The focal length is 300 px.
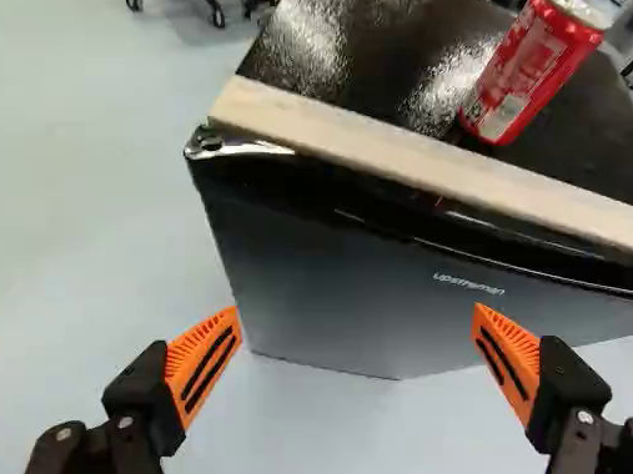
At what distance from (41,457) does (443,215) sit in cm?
22.9

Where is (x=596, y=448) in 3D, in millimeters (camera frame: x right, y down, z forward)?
(90, 69, 81)

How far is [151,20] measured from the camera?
62.19 inches

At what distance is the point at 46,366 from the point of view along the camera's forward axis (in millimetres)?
812

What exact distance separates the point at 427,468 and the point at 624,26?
3.59 meters

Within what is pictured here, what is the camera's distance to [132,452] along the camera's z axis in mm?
100

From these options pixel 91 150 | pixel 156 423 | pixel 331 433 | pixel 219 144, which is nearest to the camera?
pixel 156 423

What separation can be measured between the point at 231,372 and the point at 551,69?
91.5 centimetres

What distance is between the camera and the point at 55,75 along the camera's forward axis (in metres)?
1.31

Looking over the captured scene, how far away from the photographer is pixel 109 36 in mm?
1473

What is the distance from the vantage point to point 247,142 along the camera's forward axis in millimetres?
204

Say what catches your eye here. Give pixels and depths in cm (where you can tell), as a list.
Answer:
- fridge (357, 275)
- red drink can (533, 72): 20.0 cm
- pale strip (445, 175): 22.5 cm

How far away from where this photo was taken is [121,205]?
3.501ft

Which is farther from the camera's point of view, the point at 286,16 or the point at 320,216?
the point at 286,16

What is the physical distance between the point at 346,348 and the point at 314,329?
128 mm

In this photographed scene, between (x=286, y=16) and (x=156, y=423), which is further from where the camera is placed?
(x=286, y=16)

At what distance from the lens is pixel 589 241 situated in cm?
22.0

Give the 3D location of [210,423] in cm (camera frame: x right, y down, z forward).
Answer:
(-27.0, 48.0, 78.7)
